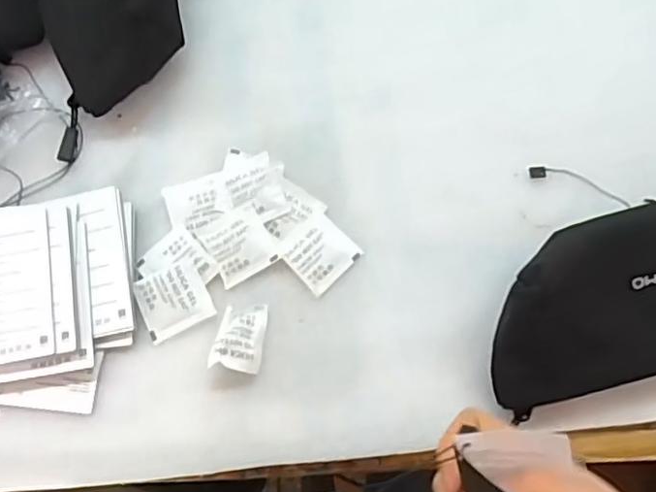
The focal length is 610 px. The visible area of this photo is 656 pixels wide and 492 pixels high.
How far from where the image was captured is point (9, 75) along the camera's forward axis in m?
0.415

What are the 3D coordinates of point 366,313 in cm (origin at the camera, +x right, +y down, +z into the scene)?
(2.4, 4.1, 37.5)

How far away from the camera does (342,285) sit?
0.379m

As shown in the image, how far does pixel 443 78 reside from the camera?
43.0cm

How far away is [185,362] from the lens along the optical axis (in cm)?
37.0

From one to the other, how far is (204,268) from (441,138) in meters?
0.180

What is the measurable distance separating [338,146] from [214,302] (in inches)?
5.21

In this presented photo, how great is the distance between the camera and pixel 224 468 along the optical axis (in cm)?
35.5

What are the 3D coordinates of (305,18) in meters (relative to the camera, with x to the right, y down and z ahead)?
(-0.016, -0.163, 0.434)

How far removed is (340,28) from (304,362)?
0.237m

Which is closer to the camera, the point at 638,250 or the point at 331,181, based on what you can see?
the point at 638,250

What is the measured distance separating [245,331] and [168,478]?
94 millimetres

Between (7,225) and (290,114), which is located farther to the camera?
(290,114)

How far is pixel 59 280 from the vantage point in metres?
0.365

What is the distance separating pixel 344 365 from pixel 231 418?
74 mm

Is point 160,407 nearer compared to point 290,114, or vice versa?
point 160,407

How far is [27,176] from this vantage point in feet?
1.301

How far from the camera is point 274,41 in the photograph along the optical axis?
0.428 m

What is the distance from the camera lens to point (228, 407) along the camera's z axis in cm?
36.3

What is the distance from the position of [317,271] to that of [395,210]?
2.58 inches

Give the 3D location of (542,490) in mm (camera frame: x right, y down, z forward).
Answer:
(92, 105, 269)
